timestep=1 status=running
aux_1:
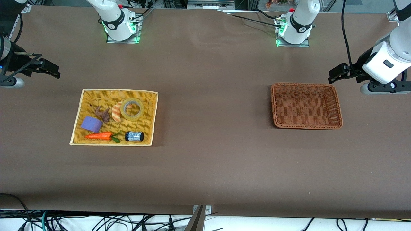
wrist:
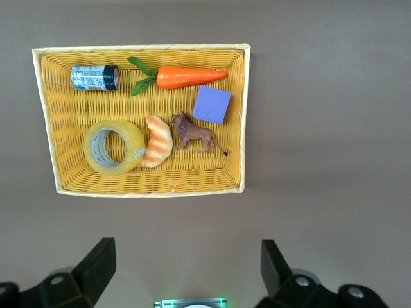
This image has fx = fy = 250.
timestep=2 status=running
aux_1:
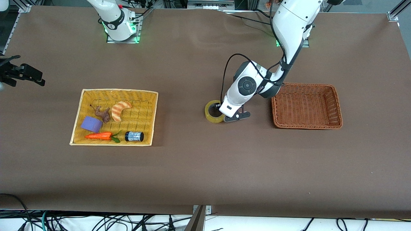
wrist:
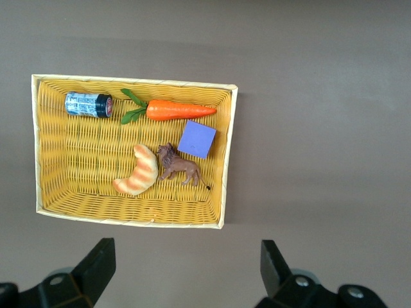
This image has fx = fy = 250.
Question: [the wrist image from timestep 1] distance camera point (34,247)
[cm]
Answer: 60 cm

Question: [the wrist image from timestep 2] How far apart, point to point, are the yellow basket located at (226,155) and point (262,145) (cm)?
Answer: 11 cm

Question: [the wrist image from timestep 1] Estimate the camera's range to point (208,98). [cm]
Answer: 47 cm

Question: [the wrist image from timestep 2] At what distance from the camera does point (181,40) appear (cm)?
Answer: 52 cm

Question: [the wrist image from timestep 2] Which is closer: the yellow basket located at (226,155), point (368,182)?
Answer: The yellow basket located at (226,155)

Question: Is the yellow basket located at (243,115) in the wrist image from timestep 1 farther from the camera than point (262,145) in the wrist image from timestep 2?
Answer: No

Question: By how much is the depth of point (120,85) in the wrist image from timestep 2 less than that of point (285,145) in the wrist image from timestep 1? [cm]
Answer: 8 cm

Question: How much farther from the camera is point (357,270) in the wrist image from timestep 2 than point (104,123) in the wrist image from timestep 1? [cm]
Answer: 12 cm

